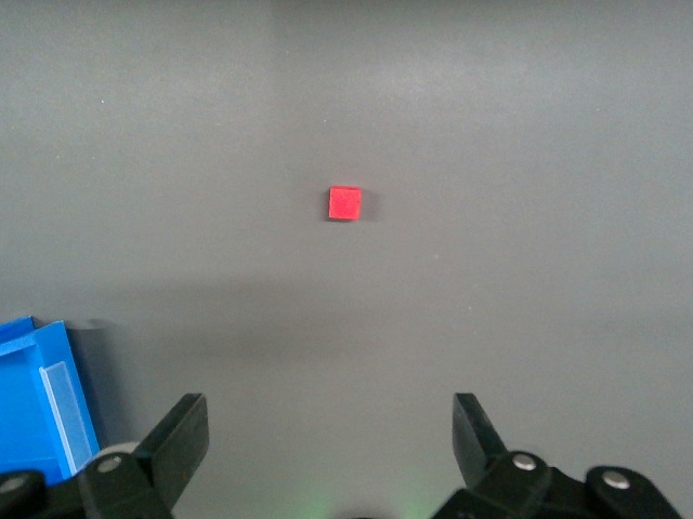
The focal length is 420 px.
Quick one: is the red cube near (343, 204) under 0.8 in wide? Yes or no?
no
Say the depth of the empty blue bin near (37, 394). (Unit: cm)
56.9 cm
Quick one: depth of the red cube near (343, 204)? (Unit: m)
0.518 m
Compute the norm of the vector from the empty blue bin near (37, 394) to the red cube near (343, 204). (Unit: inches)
19.4 in
